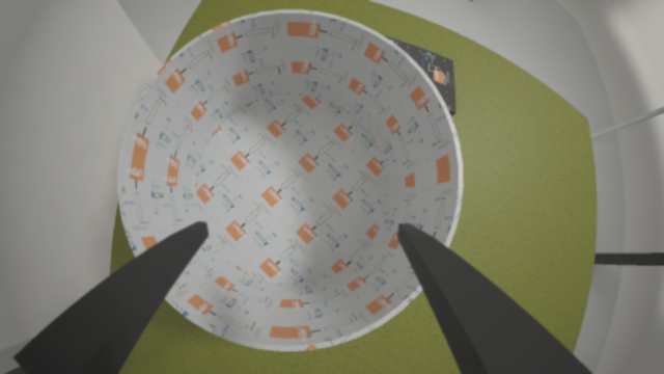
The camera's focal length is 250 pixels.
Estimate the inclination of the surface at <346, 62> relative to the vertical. about 5°
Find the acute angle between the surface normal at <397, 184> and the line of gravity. about 82°
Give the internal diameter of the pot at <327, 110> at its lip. about 24.1 cm
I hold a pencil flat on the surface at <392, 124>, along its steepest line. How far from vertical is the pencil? about 6°
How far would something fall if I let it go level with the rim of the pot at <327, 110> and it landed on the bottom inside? about 12.3 cm
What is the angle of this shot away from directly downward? about 12°
